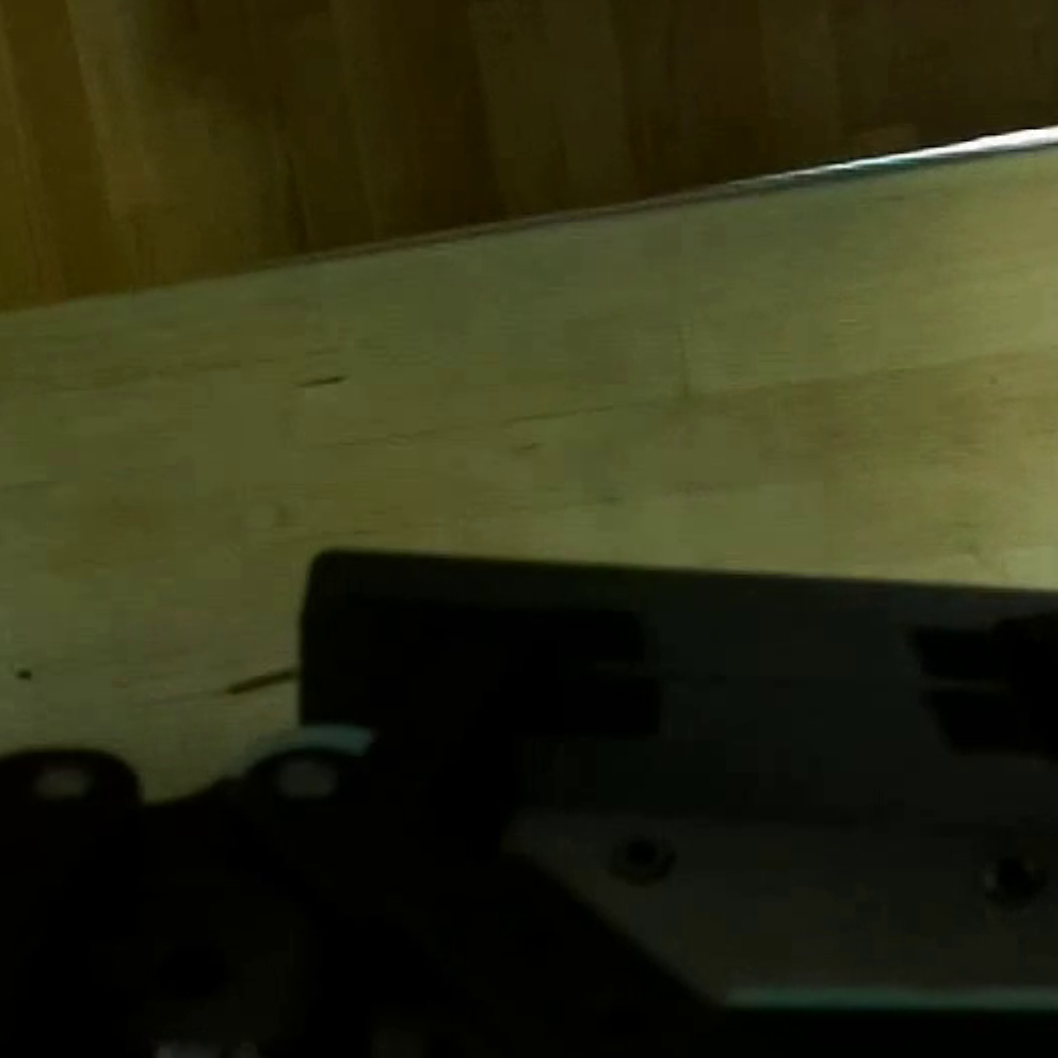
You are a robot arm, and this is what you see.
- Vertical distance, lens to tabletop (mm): 355
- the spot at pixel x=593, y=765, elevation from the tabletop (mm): 220
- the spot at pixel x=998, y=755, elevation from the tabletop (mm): 209
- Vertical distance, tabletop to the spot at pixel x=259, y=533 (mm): 0
